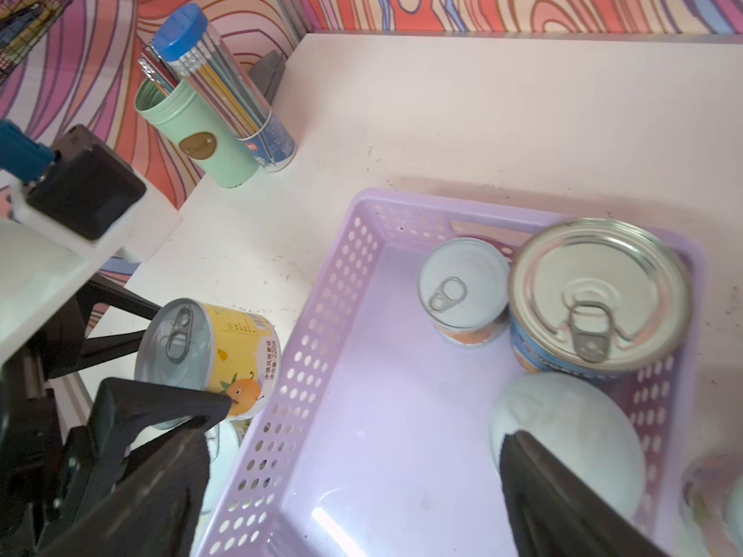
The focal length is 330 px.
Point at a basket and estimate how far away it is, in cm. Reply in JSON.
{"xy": [363, 473], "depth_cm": 29.6}
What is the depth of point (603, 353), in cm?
17.5
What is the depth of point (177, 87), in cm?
42.4
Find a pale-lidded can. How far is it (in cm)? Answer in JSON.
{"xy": [208, 347], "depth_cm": 20.7}
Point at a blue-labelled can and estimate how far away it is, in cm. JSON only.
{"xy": [600, 286], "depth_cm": 18.9}
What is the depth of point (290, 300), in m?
0.411
